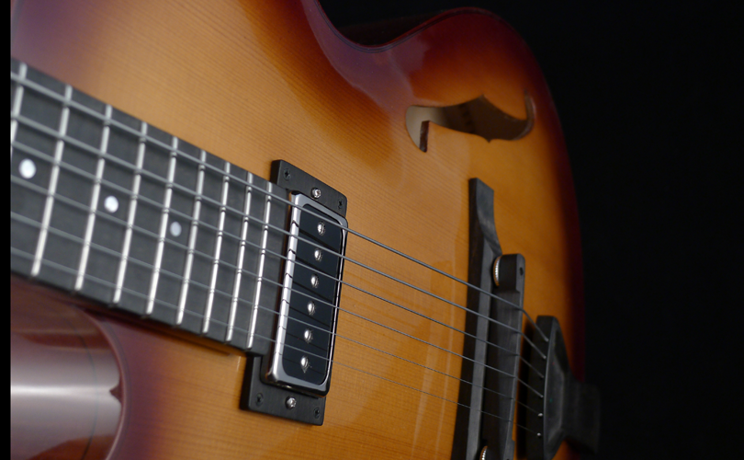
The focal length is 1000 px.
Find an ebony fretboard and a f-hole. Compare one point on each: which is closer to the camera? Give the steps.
Ebony fretboard: at (140, 214), depth ≈ 31.1 cm
F-hole: at (469, 120), depth ≈ 53.5 cm
Depths: 31.1 < 53.5
Closer: ebony fretboard
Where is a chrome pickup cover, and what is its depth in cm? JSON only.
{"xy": [309, 297], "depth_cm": 37.2}
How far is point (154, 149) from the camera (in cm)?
31.8
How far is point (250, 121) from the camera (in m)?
0.37
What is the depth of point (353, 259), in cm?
40.5
